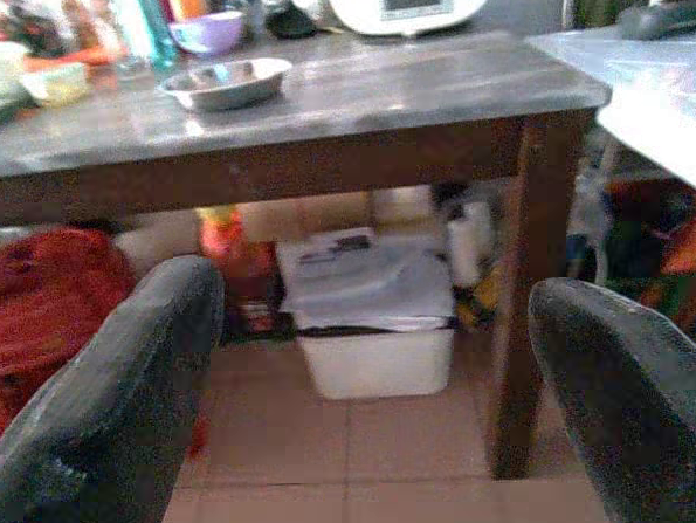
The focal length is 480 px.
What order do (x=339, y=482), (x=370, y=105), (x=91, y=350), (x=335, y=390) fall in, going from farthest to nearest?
1. (x=335, y=390)
2. (x=339, y=482)
3. (x=370, y=105)
4. (x=91, y=350)

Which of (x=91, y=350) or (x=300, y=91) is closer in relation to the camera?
(x=91, y=350)

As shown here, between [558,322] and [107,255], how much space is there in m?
0.923

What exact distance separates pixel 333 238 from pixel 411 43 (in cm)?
45.2

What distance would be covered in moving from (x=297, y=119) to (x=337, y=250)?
606 millimetres

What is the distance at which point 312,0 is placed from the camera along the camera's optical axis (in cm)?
96.0

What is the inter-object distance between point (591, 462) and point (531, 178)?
48.3 centimetres

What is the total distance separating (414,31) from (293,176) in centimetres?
41.5

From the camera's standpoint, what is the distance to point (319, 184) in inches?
20.84

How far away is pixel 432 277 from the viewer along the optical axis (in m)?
0.969

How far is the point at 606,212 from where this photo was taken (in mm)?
850

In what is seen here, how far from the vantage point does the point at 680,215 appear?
958mm

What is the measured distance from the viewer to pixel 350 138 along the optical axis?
48.4cm

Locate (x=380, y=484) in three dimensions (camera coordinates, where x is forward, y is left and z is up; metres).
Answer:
(0.891, -0.062, -0.420)

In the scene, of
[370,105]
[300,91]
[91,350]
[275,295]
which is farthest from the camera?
[275,295]

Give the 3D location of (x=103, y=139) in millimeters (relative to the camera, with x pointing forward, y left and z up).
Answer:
(500, 260, 130)

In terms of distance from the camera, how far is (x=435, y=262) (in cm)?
100.8

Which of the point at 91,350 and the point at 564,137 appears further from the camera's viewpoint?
the point at 564,137

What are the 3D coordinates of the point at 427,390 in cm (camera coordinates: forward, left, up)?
(103.6, -17.5, -28.1)

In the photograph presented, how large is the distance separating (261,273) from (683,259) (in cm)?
91.1

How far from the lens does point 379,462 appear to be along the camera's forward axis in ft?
3.041

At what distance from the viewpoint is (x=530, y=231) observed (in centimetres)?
55.6

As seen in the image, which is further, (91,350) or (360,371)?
(360,371)
